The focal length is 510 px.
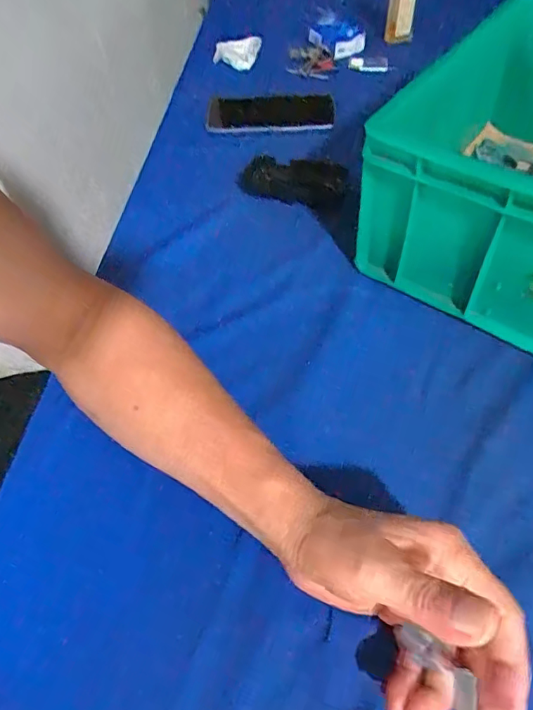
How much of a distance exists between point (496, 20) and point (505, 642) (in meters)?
0.616

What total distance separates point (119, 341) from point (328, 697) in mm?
262

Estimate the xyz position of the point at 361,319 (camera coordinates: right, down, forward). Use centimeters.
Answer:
(9.7, -3.6, 52.3)

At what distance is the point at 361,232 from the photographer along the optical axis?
460mm

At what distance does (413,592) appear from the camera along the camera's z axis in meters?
0.226

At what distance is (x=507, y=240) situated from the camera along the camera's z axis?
37.0cm

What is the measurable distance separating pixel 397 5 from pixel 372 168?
50.7cm

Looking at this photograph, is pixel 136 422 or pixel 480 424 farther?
pixel 480 424

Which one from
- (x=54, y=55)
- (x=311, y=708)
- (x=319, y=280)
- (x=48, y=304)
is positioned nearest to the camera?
(x=311, y=708)

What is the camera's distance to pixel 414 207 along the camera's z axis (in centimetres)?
39.9

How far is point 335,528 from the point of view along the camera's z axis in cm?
27.8

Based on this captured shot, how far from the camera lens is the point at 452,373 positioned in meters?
0.484

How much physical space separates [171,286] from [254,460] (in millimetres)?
356

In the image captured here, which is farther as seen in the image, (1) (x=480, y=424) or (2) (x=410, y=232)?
(1) (x=480, y=424)

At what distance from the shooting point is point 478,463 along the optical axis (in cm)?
49.0

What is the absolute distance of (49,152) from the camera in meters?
1.087

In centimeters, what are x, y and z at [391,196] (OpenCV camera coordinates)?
(9.9, -12.5, 40.6)

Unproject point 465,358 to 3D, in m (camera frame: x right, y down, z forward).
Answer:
(0.182, 0.003, 0.468)

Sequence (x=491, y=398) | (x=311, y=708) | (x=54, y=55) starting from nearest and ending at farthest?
(x=311, y=708), (x=491, y=398), (x=54, y=55)

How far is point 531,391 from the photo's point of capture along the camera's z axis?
1.454 feet

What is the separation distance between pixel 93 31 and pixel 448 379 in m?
0.975

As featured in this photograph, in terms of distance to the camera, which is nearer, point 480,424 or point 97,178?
point 480,424

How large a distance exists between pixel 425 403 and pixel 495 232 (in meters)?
0.198
